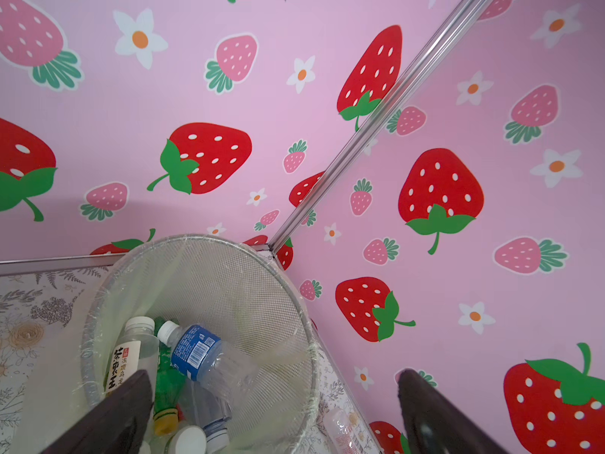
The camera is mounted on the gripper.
With the gripper as reference, the blue-label bottle near (199, 354) sits to the left.
Looking through the camera, the blue-label bottle near (199, 354) is about 31.8 cm away.
